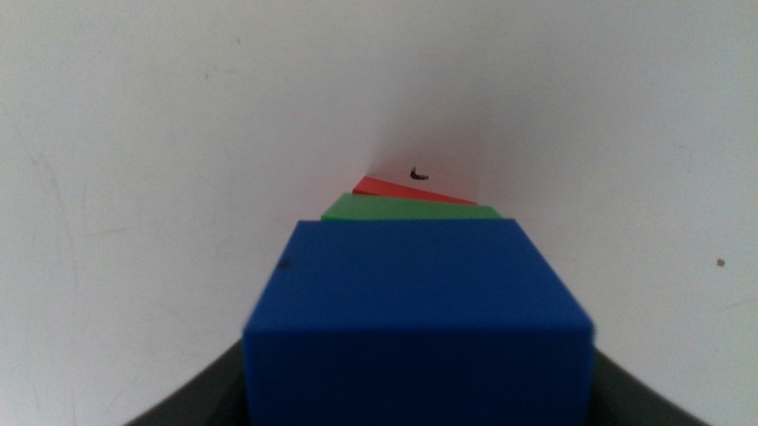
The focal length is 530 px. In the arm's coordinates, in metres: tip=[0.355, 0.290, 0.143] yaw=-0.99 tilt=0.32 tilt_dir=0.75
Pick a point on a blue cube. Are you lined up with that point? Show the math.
Blue cube: pixel (413, 309)
Where the gripper would land: (407, 283)
Offset right in the picture ≈ 0.003 m
Offset up in the picture ≈ 0.019 m (measured parallel to the ground, though from here the point appears below the landing spot)
Picture right, in the arm's axes = (cos(yaw), sin(yaw)) = (cos(-0.99), sin(-0.99)) = (0.549, -0.836)
Picture up, in the arm's axes = (-sin(yaw), cos(yaw)) = (0.836, 0.549)
Move = offset right · picture right + offset up · picture up = 0.003 · (0.549, -0.836) + 0.019 · (0.836, 0.549) = (0.018, 0.008) m
Goal = tip + move = (0.355, 0.290) + (0.018, 0.008) = (0.373, 0.298) m
Distance to move = √(0.018² + 0.008²) = 0.01970 m
Lined up (within 0.02 m)? 0.01970 < 0.02, so yes
